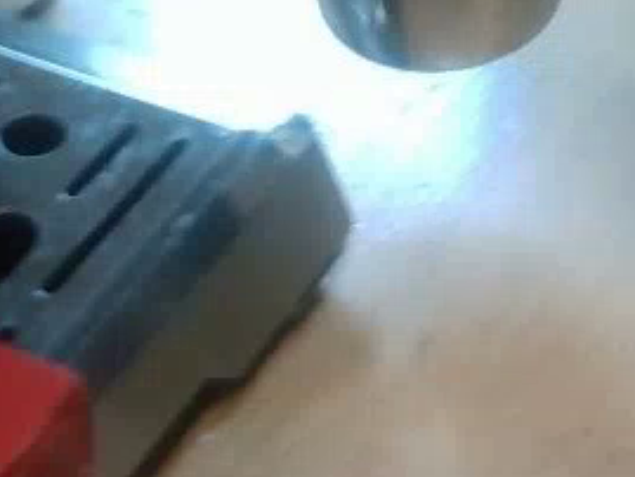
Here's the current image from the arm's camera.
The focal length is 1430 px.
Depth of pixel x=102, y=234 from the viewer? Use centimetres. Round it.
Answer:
39 cm
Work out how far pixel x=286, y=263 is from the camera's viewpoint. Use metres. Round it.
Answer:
0.42 m
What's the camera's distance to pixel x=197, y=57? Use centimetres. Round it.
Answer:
54 cm
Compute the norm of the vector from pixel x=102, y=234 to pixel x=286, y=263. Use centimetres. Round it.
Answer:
5 cm
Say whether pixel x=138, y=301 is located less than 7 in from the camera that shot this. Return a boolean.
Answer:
false
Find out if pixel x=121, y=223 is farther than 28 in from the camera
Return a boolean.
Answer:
false
